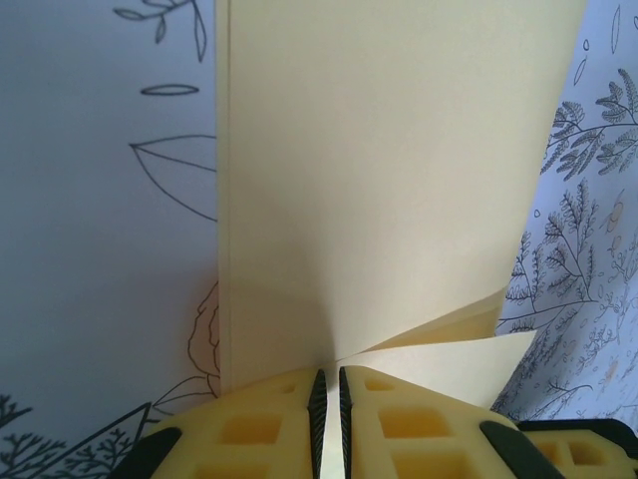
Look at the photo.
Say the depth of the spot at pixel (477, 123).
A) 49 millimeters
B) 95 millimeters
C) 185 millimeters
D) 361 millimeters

B

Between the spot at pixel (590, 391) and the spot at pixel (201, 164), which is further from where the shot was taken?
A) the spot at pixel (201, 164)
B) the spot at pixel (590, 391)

B

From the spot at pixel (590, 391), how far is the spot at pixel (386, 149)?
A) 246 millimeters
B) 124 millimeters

A

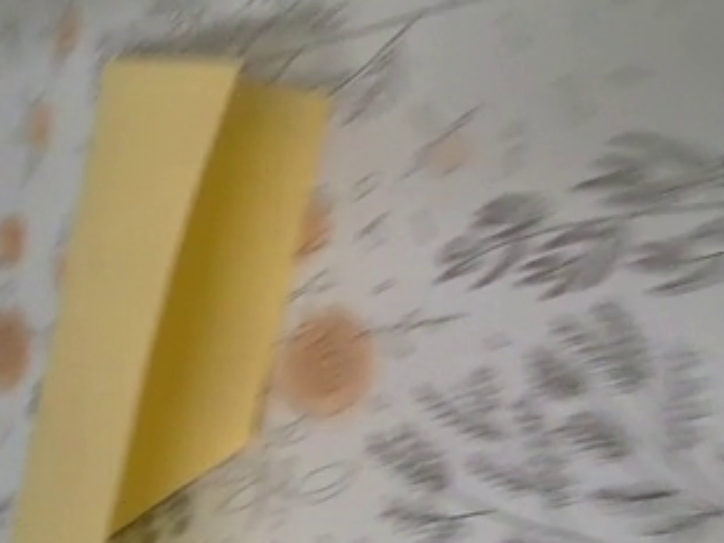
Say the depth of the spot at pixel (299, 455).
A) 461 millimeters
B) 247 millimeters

B

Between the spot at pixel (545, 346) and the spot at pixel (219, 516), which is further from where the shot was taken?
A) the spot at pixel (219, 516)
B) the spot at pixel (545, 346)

A

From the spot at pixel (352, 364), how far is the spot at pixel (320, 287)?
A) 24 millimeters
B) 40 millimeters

A

